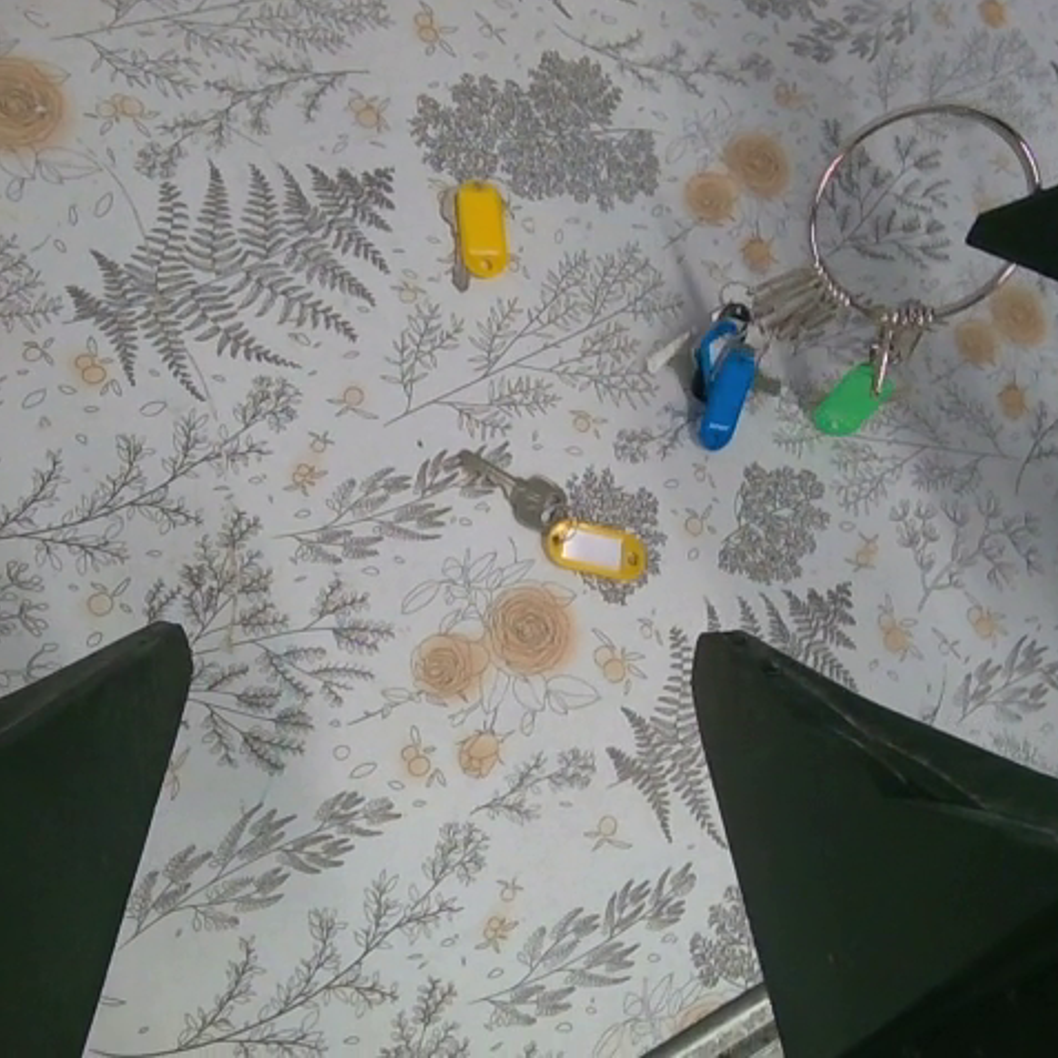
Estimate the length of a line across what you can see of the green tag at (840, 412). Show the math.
Actual size ≈ 3.2 cm
Edges: (822, 431), (870, 383)
Size in the image = √((870 − 822)² + (431 − 383)²) = 68 px
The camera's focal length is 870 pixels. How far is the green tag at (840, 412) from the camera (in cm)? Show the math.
Depth = focal length × actual size ÷ size in the image = 870 × 3.2 ÷ 68 = 40.9 cm
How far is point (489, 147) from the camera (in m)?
0.420
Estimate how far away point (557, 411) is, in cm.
40.1
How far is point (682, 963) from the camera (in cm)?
36.6
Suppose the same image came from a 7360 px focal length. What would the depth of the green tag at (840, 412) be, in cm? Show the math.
Depth = focal length × actual size ÷ size in the image = 7360 × 3.2 ÷ 68 = 346.4 cm
